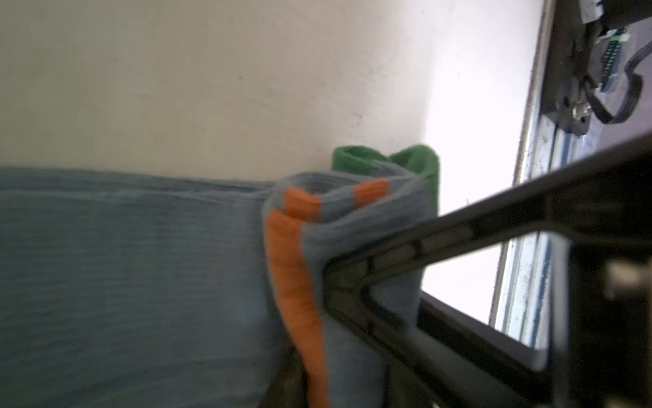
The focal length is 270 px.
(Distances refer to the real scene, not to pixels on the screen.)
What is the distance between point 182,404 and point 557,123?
0.28 m

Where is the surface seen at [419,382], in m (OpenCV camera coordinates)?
(0.023, 0.040, 0.062)

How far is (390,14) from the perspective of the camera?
115 millimetres

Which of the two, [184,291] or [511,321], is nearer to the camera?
[184,291]

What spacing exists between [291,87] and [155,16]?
0.04 meters

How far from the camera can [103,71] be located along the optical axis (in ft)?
0.24

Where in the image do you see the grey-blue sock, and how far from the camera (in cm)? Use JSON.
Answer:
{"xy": [130, 300], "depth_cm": 7.9}

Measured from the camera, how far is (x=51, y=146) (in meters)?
0.07

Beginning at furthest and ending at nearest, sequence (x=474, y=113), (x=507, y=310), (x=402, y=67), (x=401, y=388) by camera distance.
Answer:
(x=507, y=310) → (x=474, y=113) → (x=402, y=67) → (x=401, y=388)

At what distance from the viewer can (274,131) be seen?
0.10 m

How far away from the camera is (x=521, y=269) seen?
0.19 metres

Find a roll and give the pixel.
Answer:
(359,227)

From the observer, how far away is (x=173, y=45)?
0.08 m

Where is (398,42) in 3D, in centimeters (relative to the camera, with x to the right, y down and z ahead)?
(3.3, -6.8, 11.8)

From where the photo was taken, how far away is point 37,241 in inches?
2.75

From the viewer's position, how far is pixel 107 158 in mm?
76

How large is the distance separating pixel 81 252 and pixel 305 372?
6.8 cm

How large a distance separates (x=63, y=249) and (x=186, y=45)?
6.0 cm

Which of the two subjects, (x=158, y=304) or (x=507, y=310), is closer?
(x=158, y=304)
